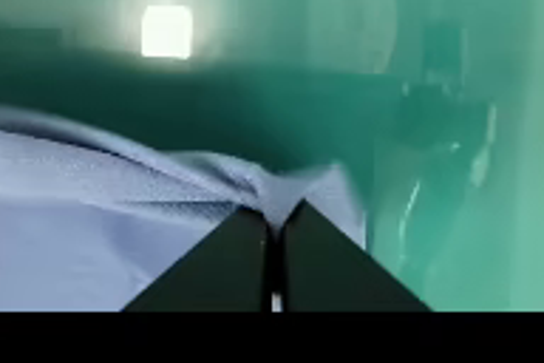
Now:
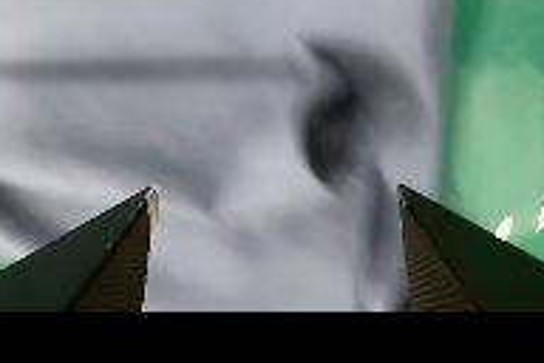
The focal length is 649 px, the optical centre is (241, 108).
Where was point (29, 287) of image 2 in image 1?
on the gripper
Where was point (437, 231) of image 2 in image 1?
on the gripper
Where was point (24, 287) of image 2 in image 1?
on the gripper
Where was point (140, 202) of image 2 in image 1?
on the gripper
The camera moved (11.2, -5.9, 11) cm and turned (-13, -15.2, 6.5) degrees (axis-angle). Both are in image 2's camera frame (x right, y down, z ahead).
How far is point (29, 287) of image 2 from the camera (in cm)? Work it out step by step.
In image 1: it moves with the camera, so can't triangulate
Depth ~ 10.9 cm
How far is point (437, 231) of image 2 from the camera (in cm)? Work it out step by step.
In image 1: it moves with the camera, so can't triangulate
Depth ~ 14.9 cm
